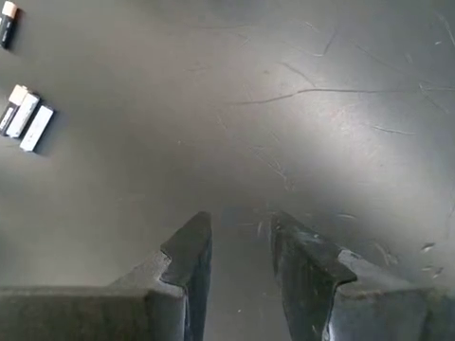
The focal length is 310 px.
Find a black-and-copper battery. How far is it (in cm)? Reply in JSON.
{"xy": [19, 93], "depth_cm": 26.9}
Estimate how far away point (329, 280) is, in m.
0.06
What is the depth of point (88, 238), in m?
0.24
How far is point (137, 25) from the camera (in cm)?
25.1
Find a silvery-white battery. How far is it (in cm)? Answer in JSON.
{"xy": [33, 134], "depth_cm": 26.6}
